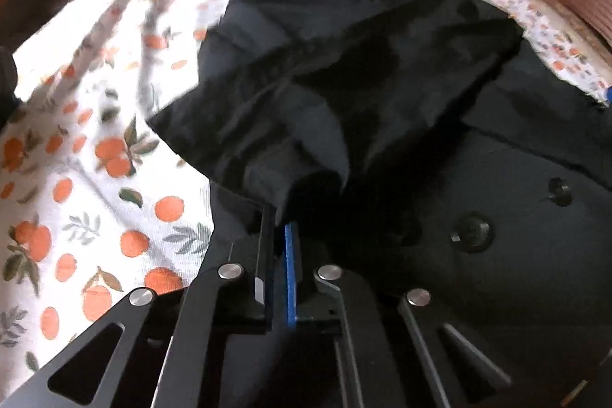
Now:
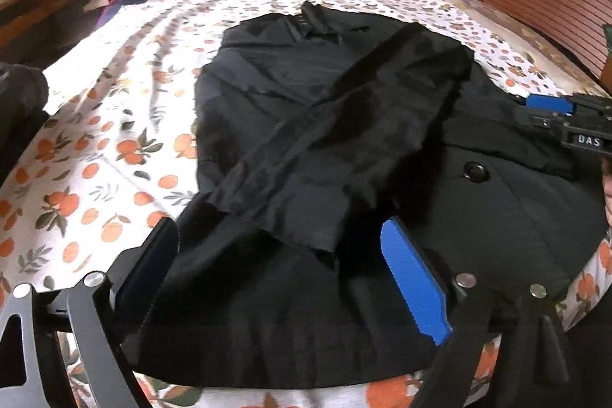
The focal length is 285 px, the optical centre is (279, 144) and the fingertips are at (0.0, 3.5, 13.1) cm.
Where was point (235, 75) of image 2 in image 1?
[254, 40]
